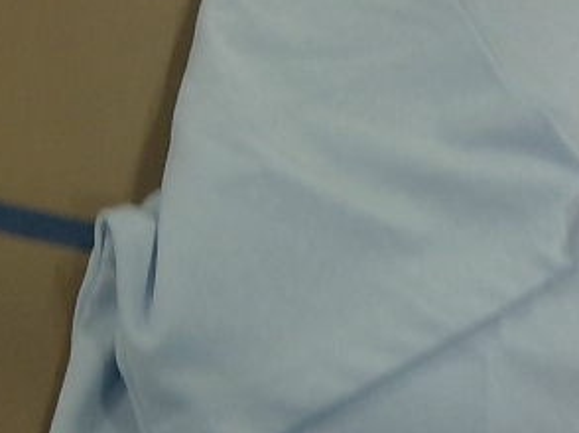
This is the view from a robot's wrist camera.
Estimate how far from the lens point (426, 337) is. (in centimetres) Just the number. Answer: 30.8
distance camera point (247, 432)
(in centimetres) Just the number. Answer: 28.4
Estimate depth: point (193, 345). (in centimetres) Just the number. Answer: 28.8
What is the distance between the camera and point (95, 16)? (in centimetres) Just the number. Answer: 32.1
